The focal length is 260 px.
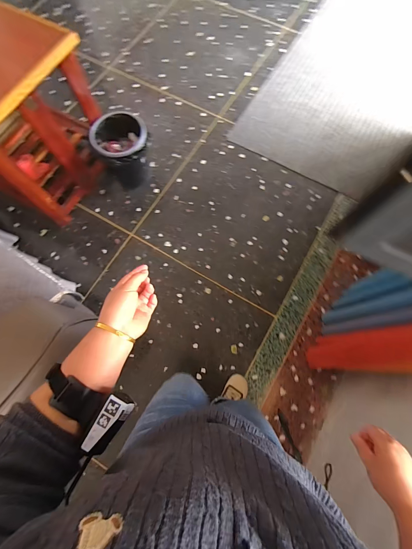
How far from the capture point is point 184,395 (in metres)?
0.62

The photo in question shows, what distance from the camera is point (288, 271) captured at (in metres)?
1.33

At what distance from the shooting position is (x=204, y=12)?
177.1cm

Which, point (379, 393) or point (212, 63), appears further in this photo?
point (212, 63)

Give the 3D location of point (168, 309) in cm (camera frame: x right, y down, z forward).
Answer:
(-18.0, 17.0, 126.7)

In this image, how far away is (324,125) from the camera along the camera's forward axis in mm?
1531

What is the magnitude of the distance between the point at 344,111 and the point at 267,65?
56.4cm

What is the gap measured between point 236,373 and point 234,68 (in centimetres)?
182.1

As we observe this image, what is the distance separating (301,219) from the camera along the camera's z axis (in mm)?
1396

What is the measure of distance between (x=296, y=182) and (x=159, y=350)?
114.8cm

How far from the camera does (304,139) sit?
1503 millimetres

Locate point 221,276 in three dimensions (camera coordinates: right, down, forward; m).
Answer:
(0.077, 0.009, 1.334)

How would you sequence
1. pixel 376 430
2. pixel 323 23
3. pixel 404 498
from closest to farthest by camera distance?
pixel 404 498, pixel 376 430, pixel 323 23

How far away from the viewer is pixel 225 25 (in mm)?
1756

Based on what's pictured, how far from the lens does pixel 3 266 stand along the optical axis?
0.90 metres

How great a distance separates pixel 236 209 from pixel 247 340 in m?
0.69

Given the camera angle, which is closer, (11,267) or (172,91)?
(11,267)

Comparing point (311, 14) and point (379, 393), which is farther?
point (311, 14)

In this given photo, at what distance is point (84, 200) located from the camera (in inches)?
56.32

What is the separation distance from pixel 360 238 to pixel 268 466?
290 mm

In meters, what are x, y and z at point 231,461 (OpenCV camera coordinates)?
(0.025, 0.188, 0.262)

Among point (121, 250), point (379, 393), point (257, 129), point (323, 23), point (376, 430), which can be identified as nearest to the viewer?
point (376, 430)

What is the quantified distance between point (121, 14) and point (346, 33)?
4.862ft
